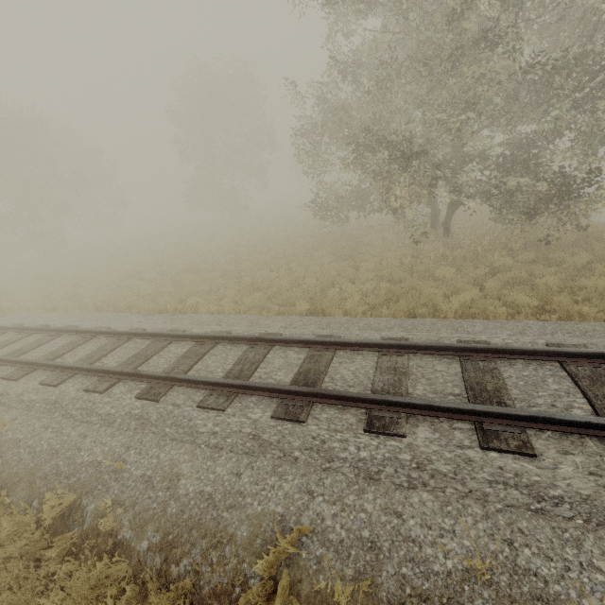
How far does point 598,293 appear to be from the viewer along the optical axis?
7.47 metres

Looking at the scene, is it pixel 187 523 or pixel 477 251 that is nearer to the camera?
pixel 187 523

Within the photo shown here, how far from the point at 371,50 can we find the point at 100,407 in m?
12.5

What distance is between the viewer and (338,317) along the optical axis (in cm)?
794

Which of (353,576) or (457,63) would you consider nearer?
(353,576)

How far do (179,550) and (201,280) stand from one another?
10.8 metres

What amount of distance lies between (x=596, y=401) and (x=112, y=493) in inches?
257

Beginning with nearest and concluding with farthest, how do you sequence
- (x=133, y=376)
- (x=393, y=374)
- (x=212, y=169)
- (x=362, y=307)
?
(x=393, y=374) < (x=133, y=376) < (x=362, y=307) < (x=212, y=169)

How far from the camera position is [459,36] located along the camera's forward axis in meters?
7.73

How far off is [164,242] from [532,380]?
27.9m

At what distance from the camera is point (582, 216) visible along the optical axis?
9922mm

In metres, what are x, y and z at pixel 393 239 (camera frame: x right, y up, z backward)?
(4.74, 3.26, -15.70)

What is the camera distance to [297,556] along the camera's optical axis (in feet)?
10.1

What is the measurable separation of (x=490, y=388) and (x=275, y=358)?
3723 mm

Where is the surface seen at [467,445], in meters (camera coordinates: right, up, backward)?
(2.02, -1.75, -3.71)

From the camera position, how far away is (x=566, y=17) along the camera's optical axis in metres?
9.94

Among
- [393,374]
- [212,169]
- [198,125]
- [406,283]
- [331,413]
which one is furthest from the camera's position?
[212,169]

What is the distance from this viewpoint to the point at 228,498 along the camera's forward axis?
370cm

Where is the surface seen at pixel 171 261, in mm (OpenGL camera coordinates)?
(-7777, 2443, -17969)

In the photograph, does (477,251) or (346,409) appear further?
(477,251)

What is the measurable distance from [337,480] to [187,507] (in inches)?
73.6

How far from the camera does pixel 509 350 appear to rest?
4992mm

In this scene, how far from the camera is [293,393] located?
489cm
